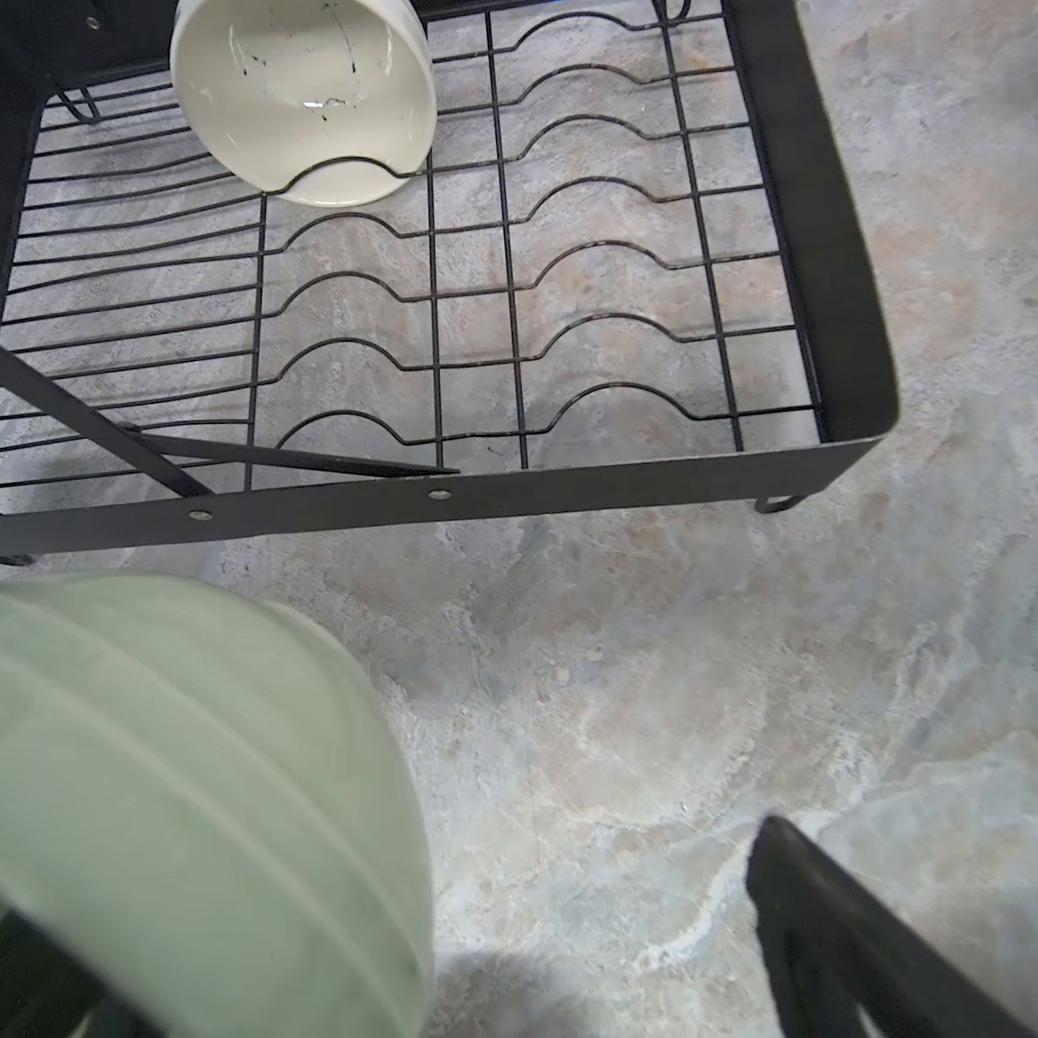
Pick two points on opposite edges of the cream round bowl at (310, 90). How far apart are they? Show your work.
Physical span ≈ 11.8 cm
Edges: (179, 103), (436, 103)
Span in pixels = 436 - 179 = 257 px
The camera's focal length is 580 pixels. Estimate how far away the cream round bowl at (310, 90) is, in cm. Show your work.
Depth = focal length * physical span / span in pixels = 580 * 11.8 / 257 = 26.6 cm
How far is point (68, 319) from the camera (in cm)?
33.7
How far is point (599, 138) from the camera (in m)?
0.317
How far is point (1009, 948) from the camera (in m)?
0.210
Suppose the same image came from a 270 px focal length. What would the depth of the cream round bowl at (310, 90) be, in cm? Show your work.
Depth = focal length * physical span / span in pixels = 270 * 11.8 / 257 = 12.4 cm
